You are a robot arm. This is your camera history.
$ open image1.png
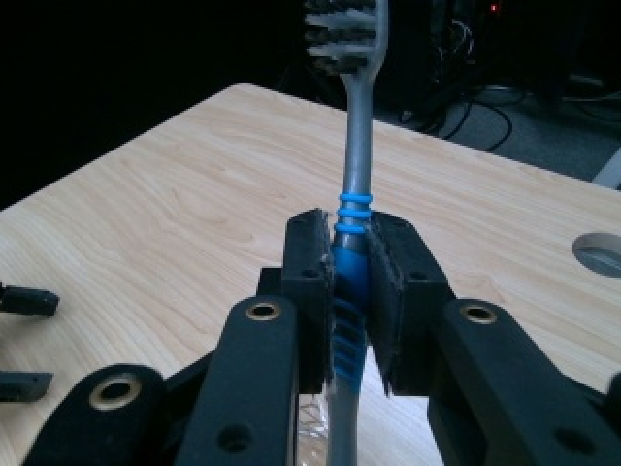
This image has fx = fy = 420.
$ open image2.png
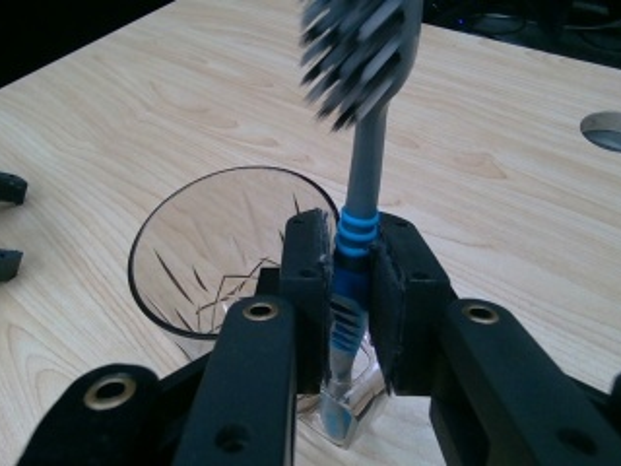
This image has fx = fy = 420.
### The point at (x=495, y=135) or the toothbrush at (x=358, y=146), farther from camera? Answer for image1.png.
The point at (x=495, y=135) is the more distant one.

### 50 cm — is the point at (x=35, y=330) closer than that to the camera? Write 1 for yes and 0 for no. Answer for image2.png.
1

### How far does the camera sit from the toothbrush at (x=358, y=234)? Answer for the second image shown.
That's 9.3 cm.

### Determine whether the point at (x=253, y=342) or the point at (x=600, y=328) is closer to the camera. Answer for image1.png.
The point at (x=253, y=342) is closer to the camera.

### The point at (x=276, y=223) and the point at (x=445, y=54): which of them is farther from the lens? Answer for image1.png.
I think the point at (x=445, y=54).

